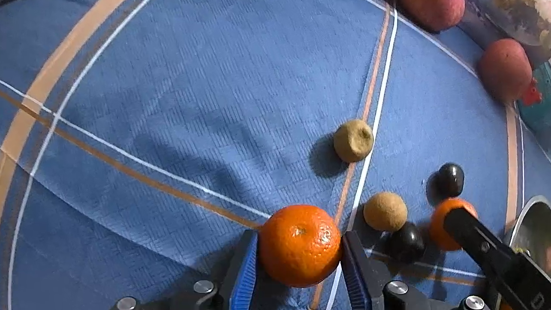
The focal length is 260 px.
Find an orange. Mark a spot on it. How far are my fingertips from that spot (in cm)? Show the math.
Where the fingertips would meet: at (296, 235), depth ≈ 13.1 cm
Orange: at (300, 251), depth ≈ 10.7 cm
Ahead = object depth - fingertip depth = 10.7 - 13.1 = -2.4 cm
Right of the fingertips ≈ 0.2 cm
Down from the fingertips ≈ 0.1 cm
Distance = sqrt(ahead^2 + right^2 + down^2) = sqrt((-2.4)^2 + 0.2^2 + 0.1^2) = 2.4 cm
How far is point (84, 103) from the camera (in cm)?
12.2
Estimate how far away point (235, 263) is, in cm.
9.1
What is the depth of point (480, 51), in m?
0.282
